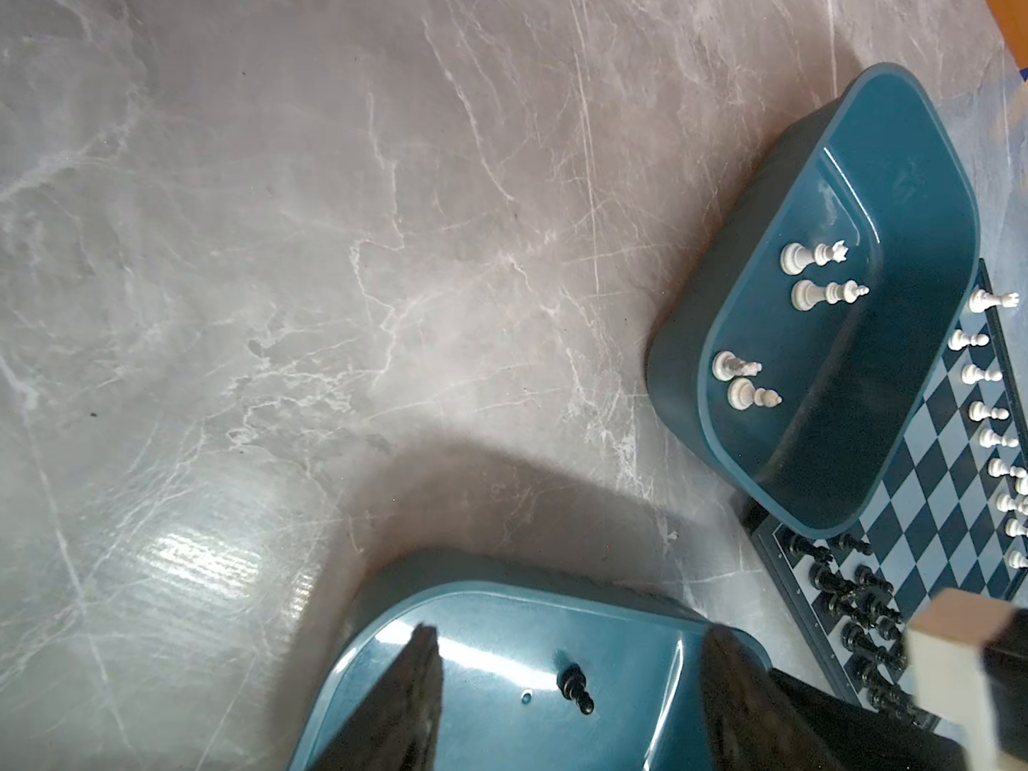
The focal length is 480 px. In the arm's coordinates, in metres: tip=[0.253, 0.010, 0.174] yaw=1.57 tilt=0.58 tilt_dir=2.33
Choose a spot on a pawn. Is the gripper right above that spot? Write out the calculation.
Pawn: pixel (743, 395)
Spot straight below the gripper: (428, 465)
Error right in the image ≈ 0.199 m
Error up in the image ≈ 0.025 m
Image right, in the arm's axes = (cos(yaw), sin(yaw)) = (cos(1.57), sin(1.57)) = (0.001, 1.000)
Image up, in the arm's axes = (-sin(yaw), cos(yaw)) = (-1.000, 0.001)
Move = error right * image right + error up * image up = 0.199 * (0.001, 1.000) + 0.025 * (-1.000, 0.001) = (-0.025, 0.199) m
Target = tip + move = (0.253, 0.010) + (-0.025, 0.199) = (0.228, 0.209) m
Distance to move = sqrt((-0.025)^2 + 0.199^2) = 0.201 m
Lined up (within 0.02 m)? 0.201 >= 0.02, so no
